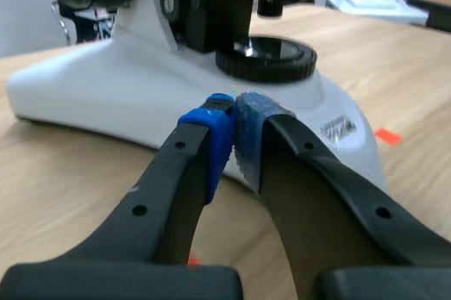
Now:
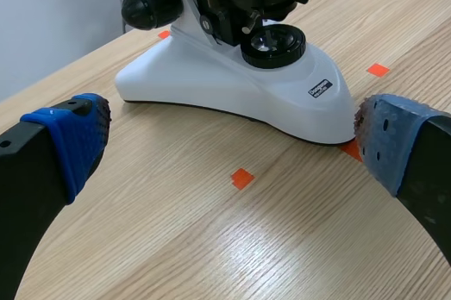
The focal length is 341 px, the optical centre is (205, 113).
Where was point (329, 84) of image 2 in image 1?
[351, 126]
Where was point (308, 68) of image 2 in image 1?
[316, 97]
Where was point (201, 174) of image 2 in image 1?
hidden
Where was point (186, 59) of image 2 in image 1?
[127, 65]
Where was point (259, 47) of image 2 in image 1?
[245, 52]
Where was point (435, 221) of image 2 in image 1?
on the gripper
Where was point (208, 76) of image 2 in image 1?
[156, 89]
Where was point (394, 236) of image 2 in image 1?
out of view
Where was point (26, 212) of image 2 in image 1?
on the gripper
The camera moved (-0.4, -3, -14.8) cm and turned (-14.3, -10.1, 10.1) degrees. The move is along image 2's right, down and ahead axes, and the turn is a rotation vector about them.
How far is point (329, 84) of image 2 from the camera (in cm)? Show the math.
Same point in image 1: (351, 126)
Lens distortion: small
Without the rotation = (351, 126) rotated by (14.3, 10.1, -10.1) degrees = (427, 1)
Parallax in x = 427 − 329 = 98 px
Pixels from centre = 427 − 205 = 222 px
Depth = (focal length × move right − pixels from centre × move ahead) / parallax = (341 × (-0.4) − 222 × (-14.8)) / 98 = (-136.4 − (-3285.6)) / 98 = 3149.2 / 98 = 32.1 cm
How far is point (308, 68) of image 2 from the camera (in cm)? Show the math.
Same point in image 1: (316, 97)
Lens distortion: small
Without the rotation = (316, 97) rotated by (14.3, 10.1, -10.1) degrees = (382, -24)
Parallax in y = -24 − 68 = -92 px
Pixels from centre = -24 − 113 = -137 px
Depth = (focal length × move down − pixels from centre × move ahead) / parallax = (341 × (-3) − (-137) × (-14.8)) / (-92) = (-1023 − 2027.6) / (-92) = -3050.6 / (-92) = 33.2 cm
